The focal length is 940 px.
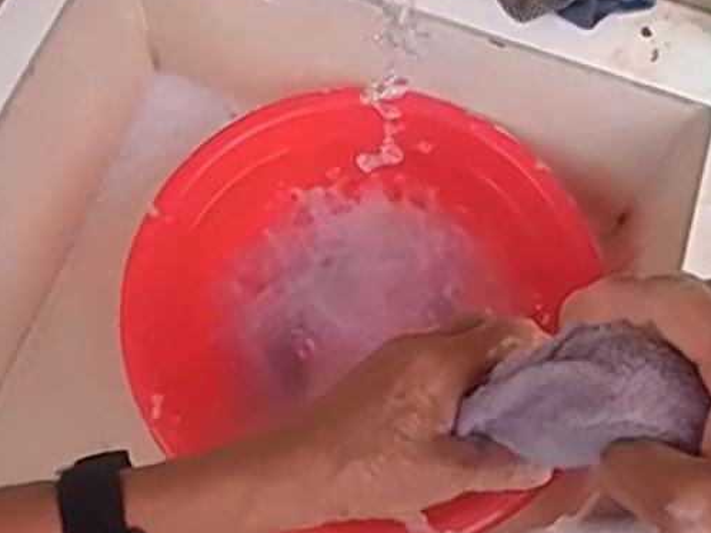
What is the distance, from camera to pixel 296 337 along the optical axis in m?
0.675

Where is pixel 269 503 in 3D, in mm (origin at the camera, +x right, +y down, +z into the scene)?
(-33, 90, 360)

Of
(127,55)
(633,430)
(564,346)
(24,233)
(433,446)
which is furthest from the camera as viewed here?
(127,55)

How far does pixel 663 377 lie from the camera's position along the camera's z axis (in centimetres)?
29.8

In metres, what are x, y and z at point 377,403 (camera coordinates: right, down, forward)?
(0.009, 0.054, 0.371)

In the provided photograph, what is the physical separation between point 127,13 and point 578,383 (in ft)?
1.597

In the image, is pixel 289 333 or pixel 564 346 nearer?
pixel 564 346

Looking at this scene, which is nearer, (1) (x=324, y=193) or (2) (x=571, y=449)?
(2) (x=571, y=449)

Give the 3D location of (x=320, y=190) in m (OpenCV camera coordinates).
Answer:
(-0.026, -0.057, 0.703)

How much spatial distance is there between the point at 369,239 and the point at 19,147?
0.831ft

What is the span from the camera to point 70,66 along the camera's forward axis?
0.616 meters

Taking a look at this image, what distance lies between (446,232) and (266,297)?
14.2cm

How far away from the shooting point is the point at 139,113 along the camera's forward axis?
758 mm

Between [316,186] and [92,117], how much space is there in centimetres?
17.0

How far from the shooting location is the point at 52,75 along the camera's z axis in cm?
59.4

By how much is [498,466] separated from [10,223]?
1.225 ft

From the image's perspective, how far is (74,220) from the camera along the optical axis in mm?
704

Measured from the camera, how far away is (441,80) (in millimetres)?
633

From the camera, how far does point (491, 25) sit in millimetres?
590

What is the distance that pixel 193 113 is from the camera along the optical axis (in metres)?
0.757

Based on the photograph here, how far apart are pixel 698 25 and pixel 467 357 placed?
341 mm

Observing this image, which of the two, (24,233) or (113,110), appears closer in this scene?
(24,233)

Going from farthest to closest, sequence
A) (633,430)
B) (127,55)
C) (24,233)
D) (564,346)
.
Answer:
(127,55), (24,233), (564,346), (633,430)
